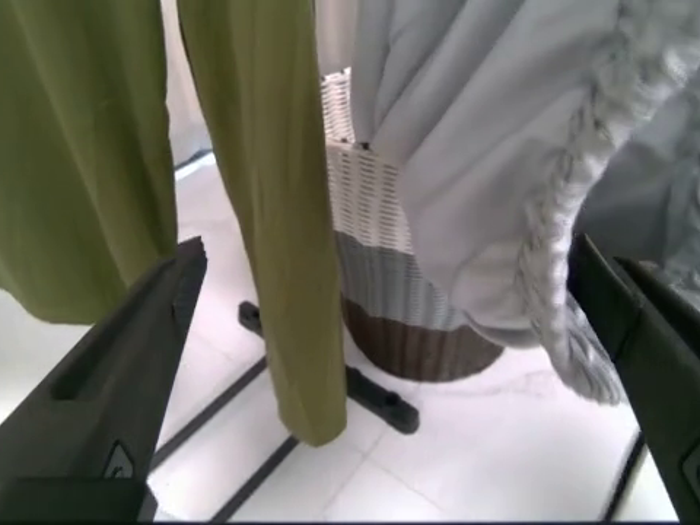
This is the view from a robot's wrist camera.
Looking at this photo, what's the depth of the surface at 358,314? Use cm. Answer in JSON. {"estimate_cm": 78.5}
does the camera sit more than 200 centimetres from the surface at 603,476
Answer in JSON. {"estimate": false}
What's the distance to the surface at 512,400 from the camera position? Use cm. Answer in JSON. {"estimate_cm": 82.6}
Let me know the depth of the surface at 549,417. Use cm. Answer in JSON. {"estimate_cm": 80.5}
